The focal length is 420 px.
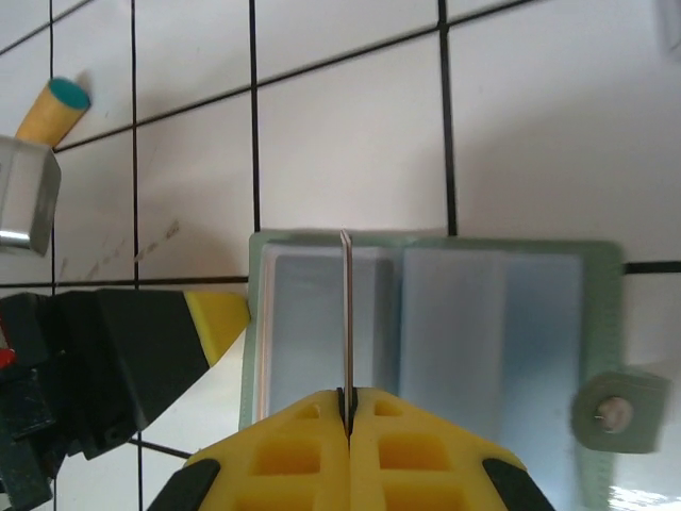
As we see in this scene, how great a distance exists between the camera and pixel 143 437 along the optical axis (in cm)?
25.9

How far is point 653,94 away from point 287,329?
0.161 metres

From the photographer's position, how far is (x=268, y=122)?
0.212m

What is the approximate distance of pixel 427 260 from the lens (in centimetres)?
16.2

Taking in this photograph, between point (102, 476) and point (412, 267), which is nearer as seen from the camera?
point (412, 267)

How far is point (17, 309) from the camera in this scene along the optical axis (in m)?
0.136

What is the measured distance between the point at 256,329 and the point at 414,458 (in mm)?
143

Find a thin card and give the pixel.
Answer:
[346, 309]

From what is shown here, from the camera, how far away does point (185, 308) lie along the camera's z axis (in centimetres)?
18.0

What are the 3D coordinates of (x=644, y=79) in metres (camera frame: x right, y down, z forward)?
(0.099, -0.059, 0.135)

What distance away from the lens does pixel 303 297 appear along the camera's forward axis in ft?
0.609

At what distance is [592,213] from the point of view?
5.58 inches

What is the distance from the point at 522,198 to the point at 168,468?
0.242 m

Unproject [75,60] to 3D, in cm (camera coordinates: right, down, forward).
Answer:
(-19.3, -14.5, 30.2)

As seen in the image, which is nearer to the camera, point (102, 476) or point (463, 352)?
point (463, 352)

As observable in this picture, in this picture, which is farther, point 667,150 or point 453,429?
point 667,150

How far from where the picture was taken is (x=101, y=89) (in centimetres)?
28.5

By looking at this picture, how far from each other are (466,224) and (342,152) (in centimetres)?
6.6
